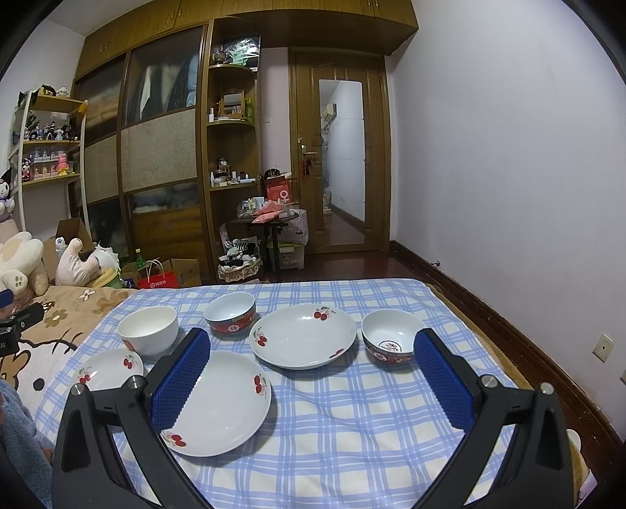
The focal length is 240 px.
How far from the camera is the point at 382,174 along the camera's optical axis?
6.792 feet

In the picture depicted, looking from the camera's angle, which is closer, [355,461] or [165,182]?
[355,461]

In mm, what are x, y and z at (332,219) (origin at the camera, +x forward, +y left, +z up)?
(2221, -189, 376)

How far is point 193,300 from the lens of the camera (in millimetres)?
559

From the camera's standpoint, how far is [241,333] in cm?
44.9

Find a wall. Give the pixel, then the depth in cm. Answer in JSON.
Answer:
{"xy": [509, 196], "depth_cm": 85.2}

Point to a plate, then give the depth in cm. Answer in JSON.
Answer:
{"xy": [223, 403], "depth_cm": 28.1}

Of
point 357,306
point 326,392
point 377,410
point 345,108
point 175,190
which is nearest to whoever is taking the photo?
point 377,410

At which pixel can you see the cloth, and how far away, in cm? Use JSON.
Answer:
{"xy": [352, 431], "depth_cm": 23.2}

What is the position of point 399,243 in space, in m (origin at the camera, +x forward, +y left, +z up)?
(2.177, -0.824, 0.153)

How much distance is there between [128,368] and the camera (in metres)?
0.315

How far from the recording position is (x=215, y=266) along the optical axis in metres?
1.555

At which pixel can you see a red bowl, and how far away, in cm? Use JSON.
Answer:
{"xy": [391, 339], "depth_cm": 39.3}

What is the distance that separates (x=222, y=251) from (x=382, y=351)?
4.915 feet

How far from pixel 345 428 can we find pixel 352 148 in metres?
2.164

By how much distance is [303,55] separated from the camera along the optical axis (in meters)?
1.615

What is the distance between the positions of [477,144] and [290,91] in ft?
5.143

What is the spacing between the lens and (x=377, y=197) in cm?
214.2

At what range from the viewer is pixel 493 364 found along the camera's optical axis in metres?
0.306

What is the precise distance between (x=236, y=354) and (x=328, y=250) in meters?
1.963

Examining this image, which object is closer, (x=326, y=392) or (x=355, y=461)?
(x=355, y=461)
